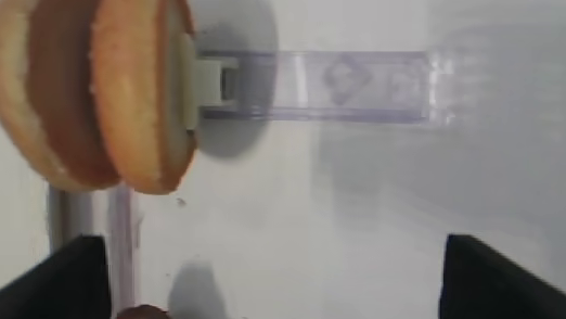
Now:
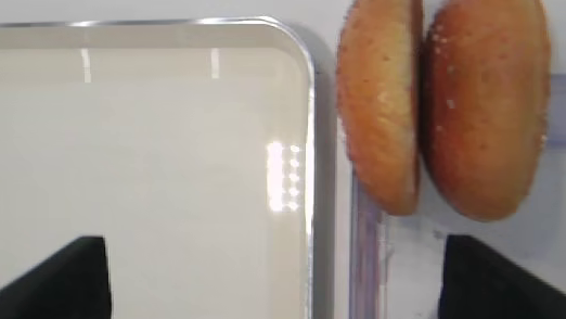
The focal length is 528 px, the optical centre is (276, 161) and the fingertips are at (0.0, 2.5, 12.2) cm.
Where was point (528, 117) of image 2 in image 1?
[142, 103]
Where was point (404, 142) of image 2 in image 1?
[30, 127]
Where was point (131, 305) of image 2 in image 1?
out of view
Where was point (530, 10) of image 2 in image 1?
[148, 2]
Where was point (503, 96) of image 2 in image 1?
[118, 83]
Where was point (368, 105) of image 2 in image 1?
out of view
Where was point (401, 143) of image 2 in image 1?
[28, 128]
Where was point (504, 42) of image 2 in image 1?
[116, 33]
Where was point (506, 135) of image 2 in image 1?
[126, 119]
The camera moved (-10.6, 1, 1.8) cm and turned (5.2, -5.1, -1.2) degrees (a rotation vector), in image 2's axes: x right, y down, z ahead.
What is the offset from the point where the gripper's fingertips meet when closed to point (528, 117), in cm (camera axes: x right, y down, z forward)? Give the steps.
Same point in image 1: (142, 103)
Lens distortion: small
With the camera's turn undone = (142, 103) rotated by (-5.2, 5.1, 1.2) degrees = (192, 150)
Shift in x = 192 − 528 = -336 px
Pixels from centre = 192 − 276 = -84 px
Depth = (focal length × move right − pixels from centre × move ahead) ÷ shift = (528 × (-10.6) − (-84) × 1.8) ÷ (-336) = (-5596.8 − (-151.2)) ÷ (-336) = -5445.6 ÷ (-336) = 16.2 cm
Right of the camera = (x − centre x) × depth ÷ focal length = (528 − 276) × 16.2 ÷ 528 = 7.7 cm
Down from the camera = (y − centre y) × depth ÷ focal length = (117 − 161) × 16.2 ÷ 528 = -1.3 cm
From the fingertips = (right, down, depth) − fingertips = (7.7, -1.3, 16.2) − (0.0, 2.5, 12.2) = (7.7, -3.8, 4.0) cm
Between the fingers? no
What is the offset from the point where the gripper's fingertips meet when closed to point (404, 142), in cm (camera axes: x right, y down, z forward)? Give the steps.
Same point in image 1: (30, 127)
Lens distortion: small
With the camera's turn undone = (30, 127) rotated by (-5.2, 5.1, 1.2) degrees = (86, 171)
Shift in x = 86 − 404 = -318 px
Pixels from centre = 86 − 276 = -190 px
Depth = (focal length × move right − pixels from centre × move ahead) ÷ shift = (528 × (-10.6) − (-190) × 1.8) ÷ (-318) = (-5596.8 − (-342)) ÷ (-318) = -5254.8 ÷ (-318) = 16.5 cm
Right of the camera = (x − centre x) × depth ÷ focal length = (404 − 276) × 16.5 ÷ 528 = 4.0 cm
Down from the camera = (y − centre y) × depth ÷ focal length = (142 − 161) × 16.5 ÷ 528 = -0.6 cm
From the fingertips = (right, down, depth) − fingertips = (4.0, -0.6, 16.5) − (0.0, 2.5, 12.2) = (4.0, -3.1, 4.3) cm
Between the fingers? no
